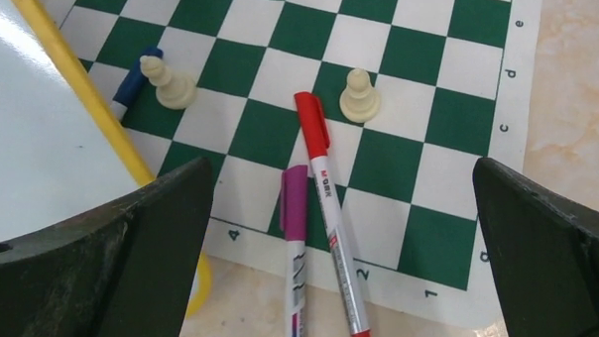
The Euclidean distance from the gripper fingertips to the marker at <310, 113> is 4.2in.
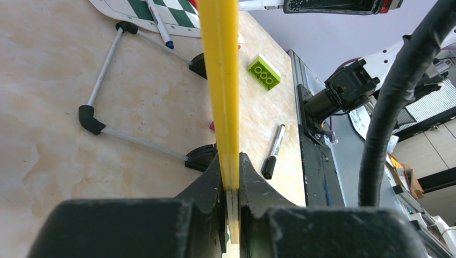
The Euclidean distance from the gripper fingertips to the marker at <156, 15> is 10.3in.
